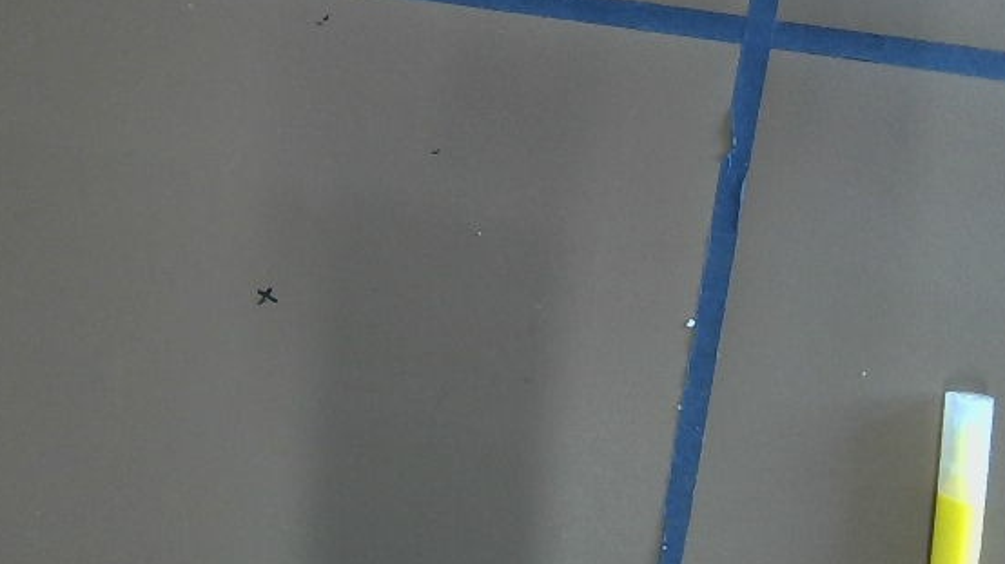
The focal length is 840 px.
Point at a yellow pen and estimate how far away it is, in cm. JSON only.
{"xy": [967, 412], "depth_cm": 29.7}
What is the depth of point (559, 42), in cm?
30.8
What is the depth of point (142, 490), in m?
0.327
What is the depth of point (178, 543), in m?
0.326
